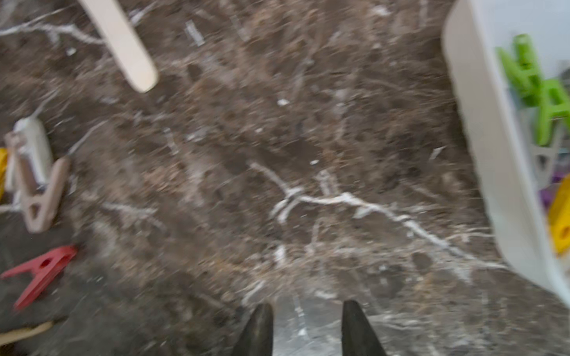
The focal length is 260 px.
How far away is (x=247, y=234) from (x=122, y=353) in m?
0.14

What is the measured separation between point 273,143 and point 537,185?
20.2 cm

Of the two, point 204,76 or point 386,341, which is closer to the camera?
point 386,341

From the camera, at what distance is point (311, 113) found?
22.6cm

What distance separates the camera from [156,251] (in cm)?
23.4

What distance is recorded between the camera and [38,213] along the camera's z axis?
9.46 inches

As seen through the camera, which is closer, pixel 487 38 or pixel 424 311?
pixel 487 38

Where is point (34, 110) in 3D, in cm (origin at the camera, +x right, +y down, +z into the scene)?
(-23.0, -5.9, 26.0)

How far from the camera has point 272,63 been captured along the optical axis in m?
0.23

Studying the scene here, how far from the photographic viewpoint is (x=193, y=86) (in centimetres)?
24.2

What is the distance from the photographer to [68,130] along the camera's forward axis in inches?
10.01

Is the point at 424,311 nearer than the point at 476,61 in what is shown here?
No

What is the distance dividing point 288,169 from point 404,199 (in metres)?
0.10

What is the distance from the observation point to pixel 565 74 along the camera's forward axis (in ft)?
0.65

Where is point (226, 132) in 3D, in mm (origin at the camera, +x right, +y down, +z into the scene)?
(-50, -37, 235)

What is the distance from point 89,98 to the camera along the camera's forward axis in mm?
254

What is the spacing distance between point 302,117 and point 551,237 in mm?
199

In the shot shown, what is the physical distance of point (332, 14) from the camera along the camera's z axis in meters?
0.23

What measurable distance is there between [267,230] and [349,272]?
0.07 m

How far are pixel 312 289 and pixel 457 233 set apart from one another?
0.12 metres

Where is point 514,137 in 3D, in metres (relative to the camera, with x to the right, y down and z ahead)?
(0.135, -0.022, 0.143)

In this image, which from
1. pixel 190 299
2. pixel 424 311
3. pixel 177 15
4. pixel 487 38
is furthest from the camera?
pixel 177 15

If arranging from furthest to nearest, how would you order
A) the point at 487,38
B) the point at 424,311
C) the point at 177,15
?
1. the point at 177,15
2. the point at 424,311
3. the point at 487,38
